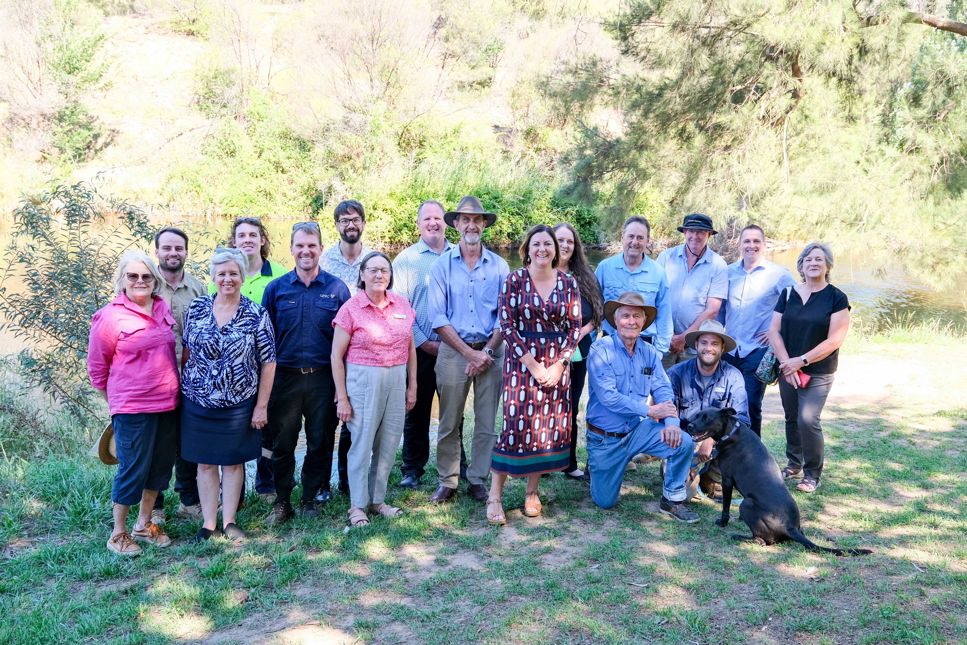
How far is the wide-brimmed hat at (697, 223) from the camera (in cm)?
615.0
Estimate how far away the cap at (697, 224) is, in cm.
615.0
